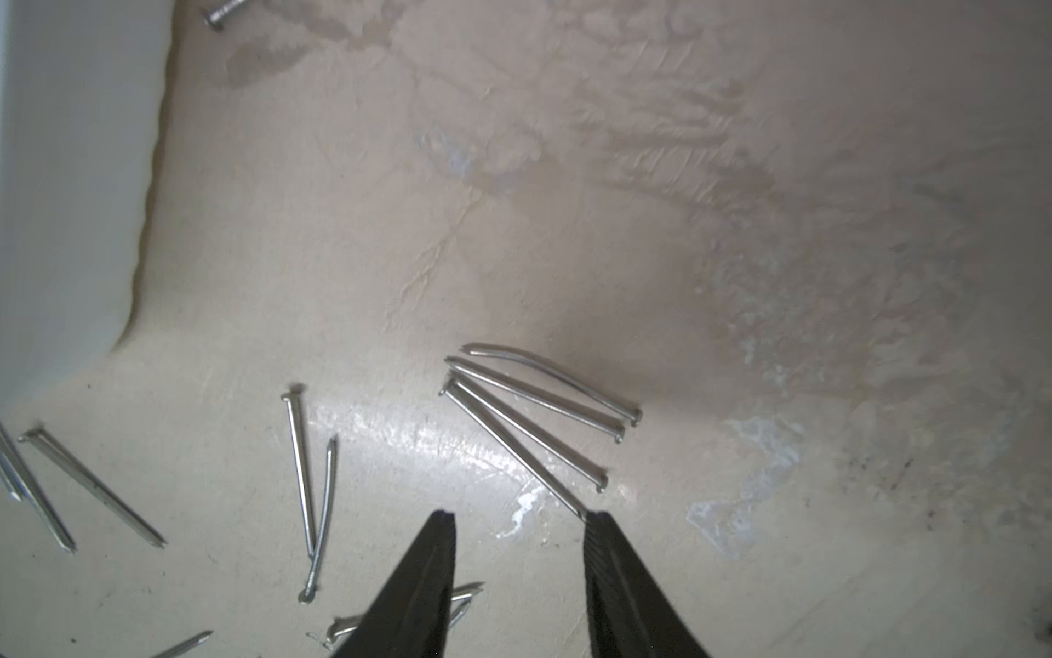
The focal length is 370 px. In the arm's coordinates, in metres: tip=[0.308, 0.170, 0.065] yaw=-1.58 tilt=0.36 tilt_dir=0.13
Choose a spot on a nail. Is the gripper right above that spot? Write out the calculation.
Nail: pixel (549, 401)
Spot straight below the gripper: (529, 443)
Gap right in the picture ≈ 0.009 m
Gap up in the picture ≈ 0.017 m
Picture right, in the arm's axes = (cos(yaw), sin(yaw)) = (cos(-1.58), sin(-1.58)) = (-0.009, -1.000)
Picture up, in the arm's axes = (-sin(yaw), cos(yaw)) = (1.000, -0.009)
Move = gap right · picture right + gap up · picture up = 0.009 · (-0.009, -1.000) + 0.017 · (1.000, -0.009) = (0.017, -0.009) m
Target = tip + move = (0.308, 0.170) + (0.017, -0.009) = (0.325, 0.161) m
Distance to move = √(0.017² + (-0.009)²) = 0.019 m
Lined up (within 0.02 m)? 0.019 < 0.02, so yes
